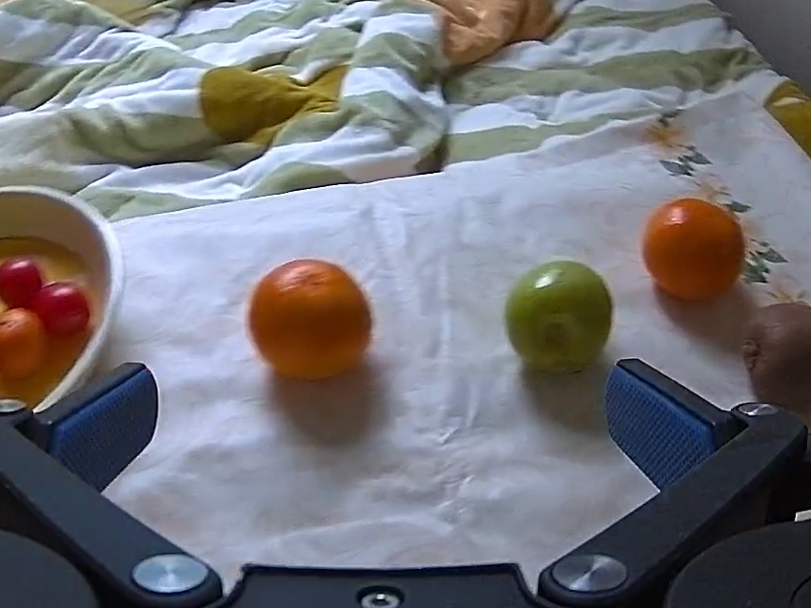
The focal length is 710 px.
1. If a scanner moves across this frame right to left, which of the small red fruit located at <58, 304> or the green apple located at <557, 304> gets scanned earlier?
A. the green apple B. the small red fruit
A. the green apple
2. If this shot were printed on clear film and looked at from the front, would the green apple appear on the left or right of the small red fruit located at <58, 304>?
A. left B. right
B. right
